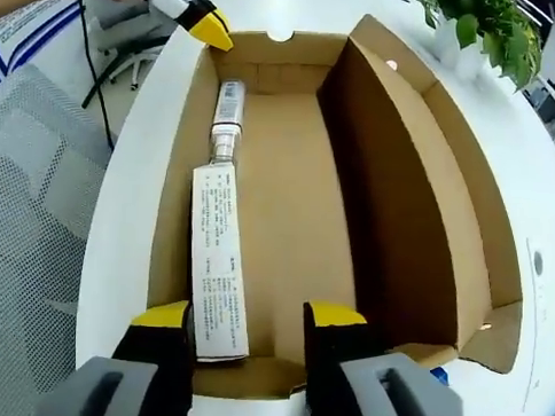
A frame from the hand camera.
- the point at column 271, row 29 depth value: 38 cm
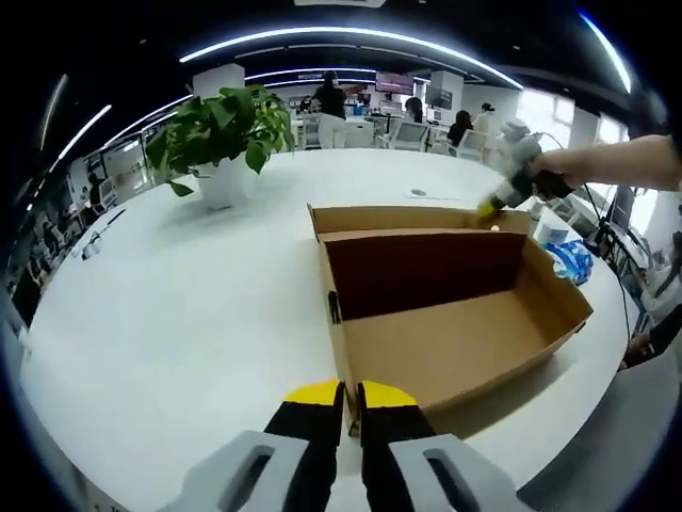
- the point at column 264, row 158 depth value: 37 cm
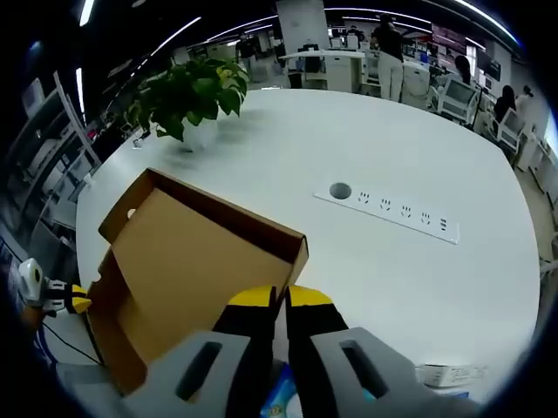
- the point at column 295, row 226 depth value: 29 cm
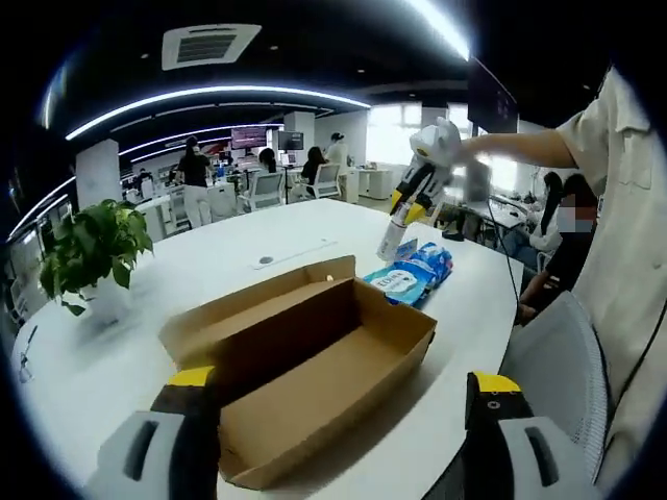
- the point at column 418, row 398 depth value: 25 cm
